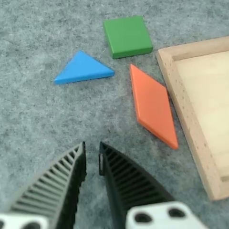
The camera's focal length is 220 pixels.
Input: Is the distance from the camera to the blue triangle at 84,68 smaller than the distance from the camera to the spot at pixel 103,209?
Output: no
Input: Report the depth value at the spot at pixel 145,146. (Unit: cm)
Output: about 15.4 cm
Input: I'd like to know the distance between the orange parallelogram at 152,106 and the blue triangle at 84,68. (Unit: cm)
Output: about 5.8 cm
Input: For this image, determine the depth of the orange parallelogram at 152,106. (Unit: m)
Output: about 0.155 m
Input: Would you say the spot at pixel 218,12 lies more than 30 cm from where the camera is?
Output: no
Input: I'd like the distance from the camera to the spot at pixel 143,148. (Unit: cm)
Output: about 15.4 cm
